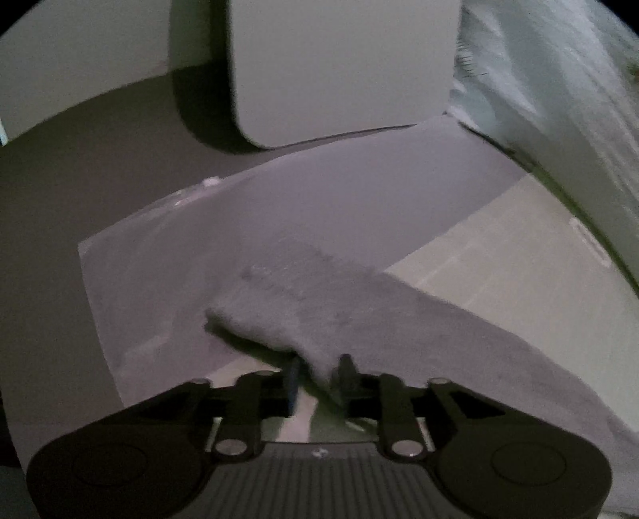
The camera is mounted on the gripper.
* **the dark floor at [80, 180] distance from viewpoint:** 8.0 inches
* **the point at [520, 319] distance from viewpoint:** 8.7 inches
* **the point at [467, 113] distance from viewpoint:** 15.2 inches
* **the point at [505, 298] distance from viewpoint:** 9.1 inches
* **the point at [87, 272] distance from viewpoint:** 7.2 inches
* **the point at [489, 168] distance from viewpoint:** 13.4 inches
